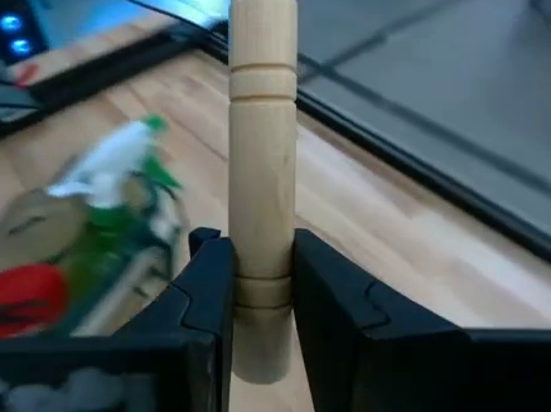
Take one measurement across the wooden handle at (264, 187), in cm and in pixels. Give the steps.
Real size ≈ 1.5 cm
Opposite edges: (230, 187), (294, 187)
Apparent size = 294 - 230 = 64 px
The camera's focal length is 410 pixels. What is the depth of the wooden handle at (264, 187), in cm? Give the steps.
Depth = focal length · real size / apparent size = 410 · 1.5 / 64 = 9.6 cm
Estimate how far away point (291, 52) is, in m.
0.093
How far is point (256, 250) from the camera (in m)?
0.094
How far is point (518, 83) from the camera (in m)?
1.930
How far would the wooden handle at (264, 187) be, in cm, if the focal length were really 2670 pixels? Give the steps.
Depth = focal length · real size / apparent size = 2670 · 1.5 / 64 = 62.6 cm
